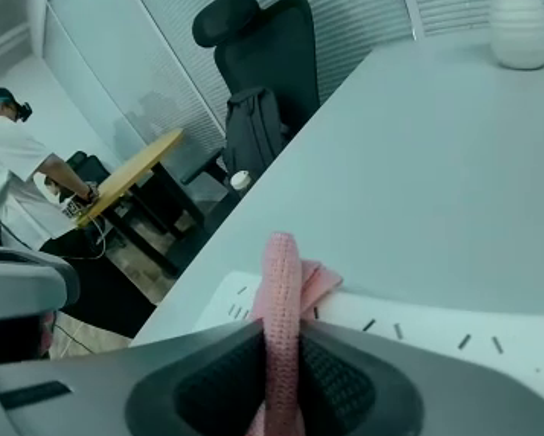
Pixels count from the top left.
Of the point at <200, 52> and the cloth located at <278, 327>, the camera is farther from the point at <200, 52>.
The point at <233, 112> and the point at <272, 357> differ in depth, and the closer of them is the point at <272, 357>.
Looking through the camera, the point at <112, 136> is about 236cm away.
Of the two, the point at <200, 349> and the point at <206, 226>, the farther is the point at <206, 226>.
